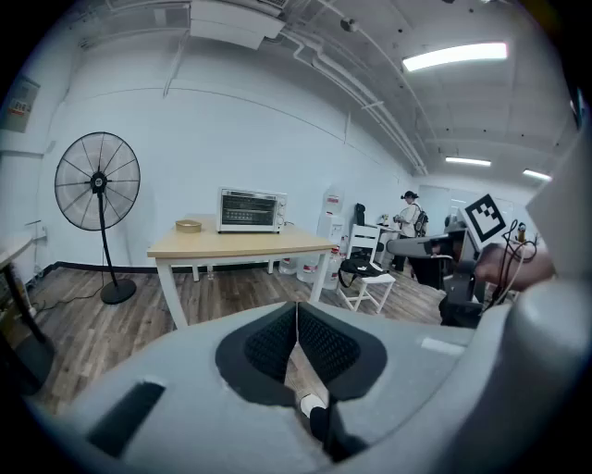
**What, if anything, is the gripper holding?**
The gripper isn't holding anything.

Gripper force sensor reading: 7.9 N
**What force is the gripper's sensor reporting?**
The gripper's force sensor is reporting 7.9 N.

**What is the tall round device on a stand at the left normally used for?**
It is a fan, used to move air and keep people cool.

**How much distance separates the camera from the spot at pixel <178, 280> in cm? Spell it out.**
one hundred thirty-two centimetres

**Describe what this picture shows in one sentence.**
A wide-angle view from a gripper shows a white-walled room with a toaster oven on a light wooden table, a black standing fan, a white folding chair, and a person in the background.

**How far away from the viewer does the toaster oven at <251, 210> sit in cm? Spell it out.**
eighty-two centimetres

